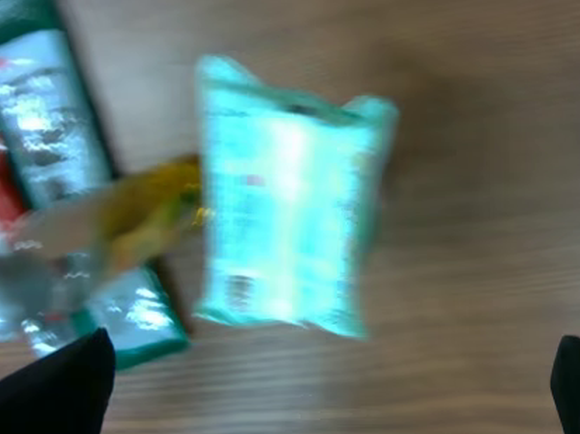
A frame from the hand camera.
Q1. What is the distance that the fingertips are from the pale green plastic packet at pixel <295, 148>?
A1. 105 mm.

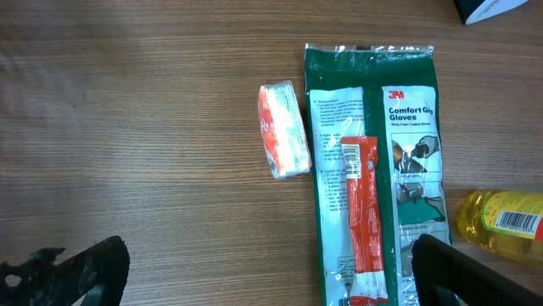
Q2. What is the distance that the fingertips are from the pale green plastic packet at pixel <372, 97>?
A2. 213 mm.

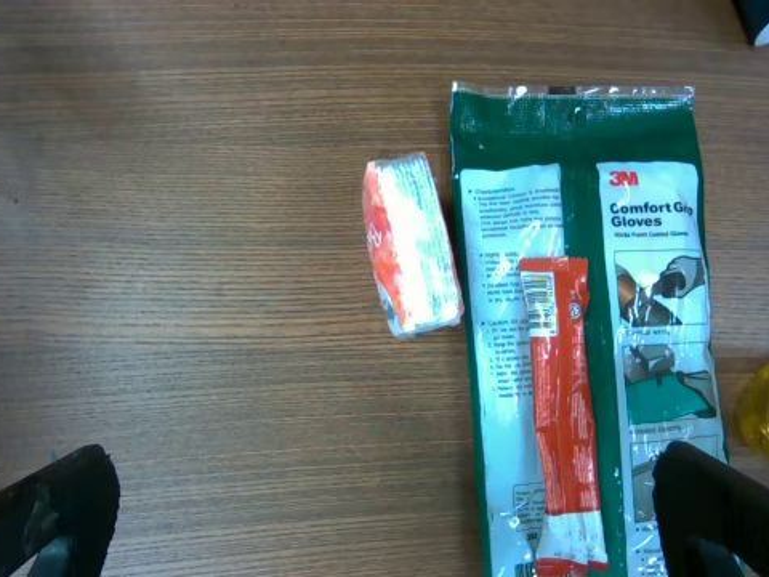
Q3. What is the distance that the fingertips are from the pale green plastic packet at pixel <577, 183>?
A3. 213 mm.

